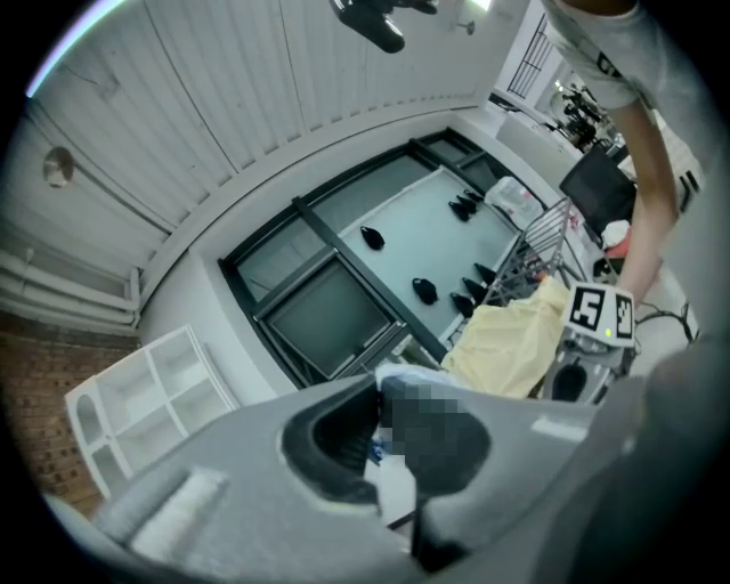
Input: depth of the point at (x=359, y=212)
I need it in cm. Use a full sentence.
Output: The depth of the point at (x=359, y=212) is 157.3cm.
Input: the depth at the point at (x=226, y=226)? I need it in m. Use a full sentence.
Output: The point at (x=226, y=226) sits 1.094m from the camera.
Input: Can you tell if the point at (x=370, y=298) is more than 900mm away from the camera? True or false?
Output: True
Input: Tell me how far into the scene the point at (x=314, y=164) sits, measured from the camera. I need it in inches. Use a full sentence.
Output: In camera coordinates, the point at (x=314, y=164) has a depth of 50.3in.
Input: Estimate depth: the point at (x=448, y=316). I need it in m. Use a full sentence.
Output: Looking through the camera, the point at (x=448, y=316) is about 1.318m away.
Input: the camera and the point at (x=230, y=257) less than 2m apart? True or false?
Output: True
